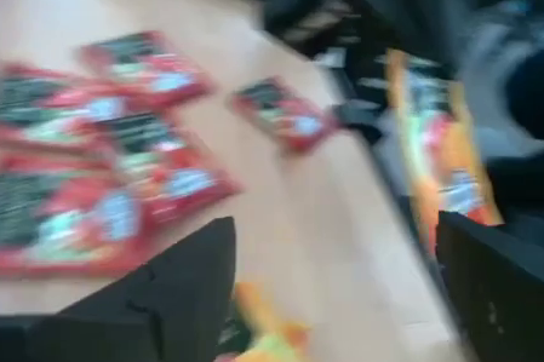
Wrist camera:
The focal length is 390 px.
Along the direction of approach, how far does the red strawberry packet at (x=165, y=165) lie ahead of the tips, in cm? 11.7 cm
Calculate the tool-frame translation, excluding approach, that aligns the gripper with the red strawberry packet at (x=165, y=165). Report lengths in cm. 8.8 cm to the left, then 2.8 cm down
